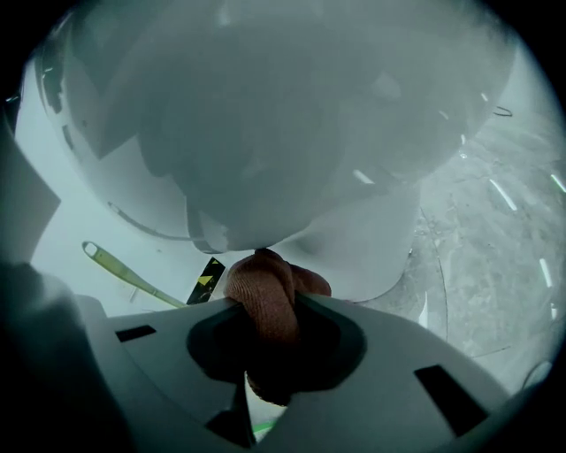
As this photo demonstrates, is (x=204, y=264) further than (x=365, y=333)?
Yes

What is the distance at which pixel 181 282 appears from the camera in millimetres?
488

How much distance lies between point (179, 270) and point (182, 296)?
12.2 centimetres

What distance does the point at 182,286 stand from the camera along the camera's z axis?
0.487 m

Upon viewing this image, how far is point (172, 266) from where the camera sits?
0.473m

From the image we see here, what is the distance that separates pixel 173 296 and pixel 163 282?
0.078 metres

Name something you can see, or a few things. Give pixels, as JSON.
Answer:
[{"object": "bunched reddish cloth", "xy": [263, 297]}]

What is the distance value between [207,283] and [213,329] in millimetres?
659

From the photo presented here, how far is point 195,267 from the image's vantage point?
1.794ft

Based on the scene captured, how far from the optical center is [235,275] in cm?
9.4

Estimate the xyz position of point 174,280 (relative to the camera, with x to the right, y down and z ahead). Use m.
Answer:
(-0.471, 0.241, 0.469)

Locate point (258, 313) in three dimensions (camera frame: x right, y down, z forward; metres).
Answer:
(-0.015, 0.056, 0.075)

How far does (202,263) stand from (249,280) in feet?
2.055

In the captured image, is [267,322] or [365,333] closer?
[365,333]

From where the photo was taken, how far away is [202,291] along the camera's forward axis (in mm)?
546

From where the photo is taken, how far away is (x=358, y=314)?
0.061 m

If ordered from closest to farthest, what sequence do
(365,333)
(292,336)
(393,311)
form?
(365,333)
(292,336)
(393,311)

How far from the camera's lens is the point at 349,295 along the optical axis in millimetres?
219
